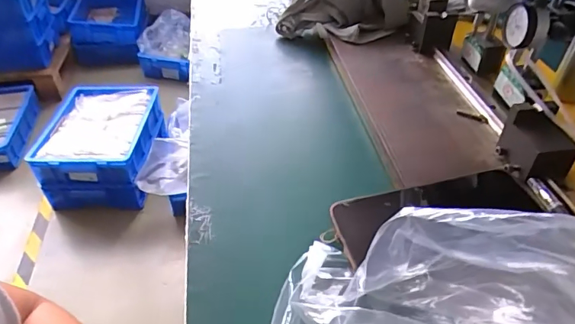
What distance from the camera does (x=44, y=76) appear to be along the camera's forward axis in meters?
1.956

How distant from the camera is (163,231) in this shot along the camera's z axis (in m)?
1.380

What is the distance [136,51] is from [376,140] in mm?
1948

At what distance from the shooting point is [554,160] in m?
0.376

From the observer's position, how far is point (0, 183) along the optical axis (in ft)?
5.134

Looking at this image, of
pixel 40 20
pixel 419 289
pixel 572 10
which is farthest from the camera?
pixel 40 20

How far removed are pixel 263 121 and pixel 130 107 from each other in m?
1.166

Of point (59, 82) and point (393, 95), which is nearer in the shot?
point (393, 95)

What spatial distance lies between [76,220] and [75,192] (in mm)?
93

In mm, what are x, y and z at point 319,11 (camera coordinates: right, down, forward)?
(45, -216, 643)

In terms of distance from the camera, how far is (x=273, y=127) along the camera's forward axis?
494mm

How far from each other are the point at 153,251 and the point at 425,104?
1057 mm

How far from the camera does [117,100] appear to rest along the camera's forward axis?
156.0 cm

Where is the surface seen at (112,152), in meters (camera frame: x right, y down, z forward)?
(-0.537, -0.029, 1.377)

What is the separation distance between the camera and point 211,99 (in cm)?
53.9

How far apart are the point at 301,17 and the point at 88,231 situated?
1.086 m

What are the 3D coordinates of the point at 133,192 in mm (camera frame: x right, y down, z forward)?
(-478, 96, 1394)

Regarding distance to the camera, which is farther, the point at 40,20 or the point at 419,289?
the point at 40,20

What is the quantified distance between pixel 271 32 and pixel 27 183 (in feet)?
4.217

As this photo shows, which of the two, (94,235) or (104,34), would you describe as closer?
(94,235)

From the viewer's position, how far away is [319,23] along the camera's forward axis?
2.123 feet

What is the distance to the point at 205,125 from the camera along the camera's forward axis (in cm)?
50.0

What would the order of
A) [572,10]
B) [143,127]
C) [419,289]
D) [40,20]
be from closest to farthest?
1. [419,289]
2. [572,10]
3. [143,127]
4. [40,20]
